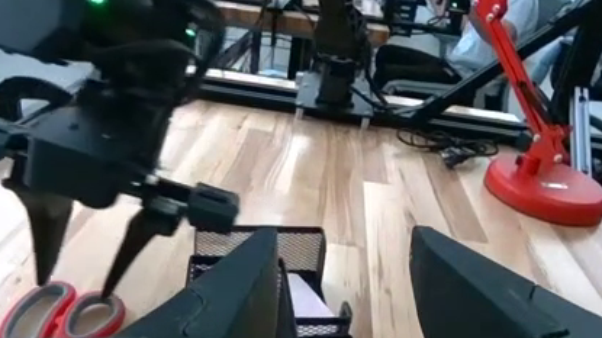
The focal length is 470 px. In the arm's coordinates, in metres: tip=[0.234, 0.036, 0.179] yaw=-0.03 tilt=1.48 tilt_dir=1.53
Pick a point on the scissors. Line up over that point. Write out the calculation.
Scissors: at (52, 315)
Spot straight below the gripper: below the picture
Offset right in the picture ≈ -0.168 m
Offset up in the picture ≈ 0.162 m
Picture right, in the arm's axes = (cos(yaw), sin(yaw)) = (cos(-0.03), sin(-0.03)) = (1.000, -0.030)
Picture up, in the arm's axes = (-sin(yaw), cos(yaw)) = (0.030, 1.000)
Move = offset right · picture right + offset up · picture up = -0.168 · (1.000, -0.030) + 0.162 · (0.030, 1.000) = (-0.163, 0.167) m
New position = tip + move = (0.234, 0.036) + (-0.163, 0.167) = (0.071, 0.203) m
Length of the move = √((-0.163)² + 0.167²) = 0.233 m
Lined up before moving (within 0.02 m)? 0.233 ≥ 0.02, so no
